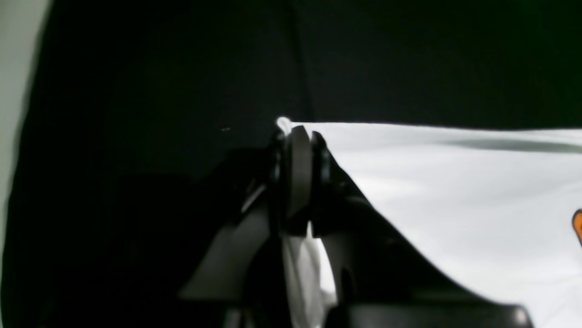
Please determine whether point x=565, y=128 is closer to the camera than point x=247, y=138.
no
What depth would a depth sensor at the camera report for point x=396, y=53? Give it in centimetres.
23.1 cm
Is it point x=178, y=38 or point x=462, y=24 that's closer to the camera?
point x=178, y=38
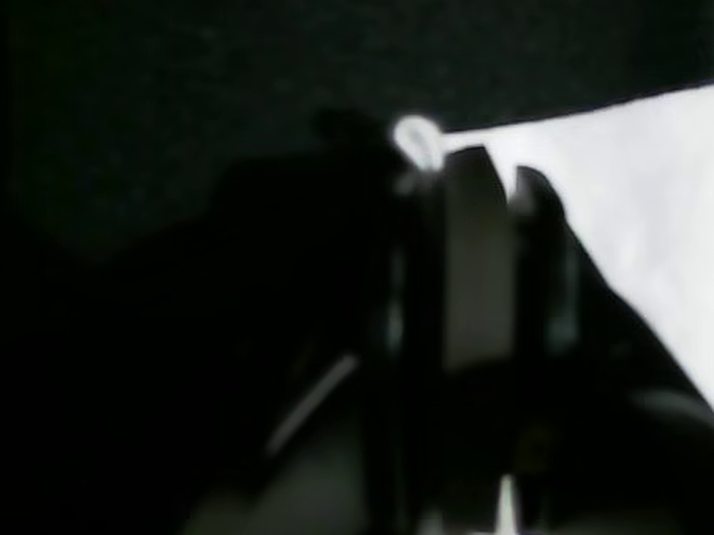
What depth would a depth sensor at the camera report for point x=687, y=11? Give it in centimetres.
13.6 cm
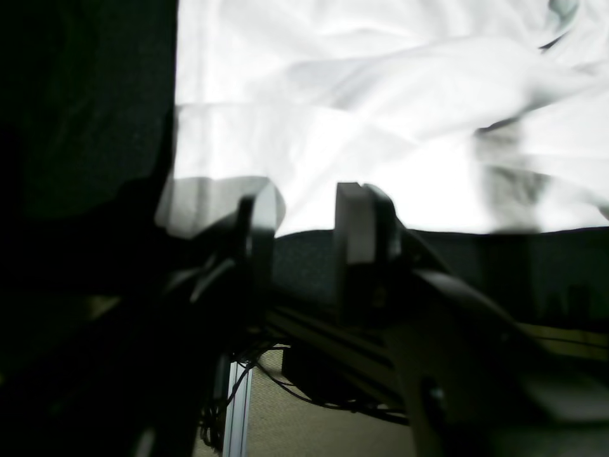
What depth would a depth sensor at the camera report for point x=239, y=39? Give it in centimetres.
17.6 cm
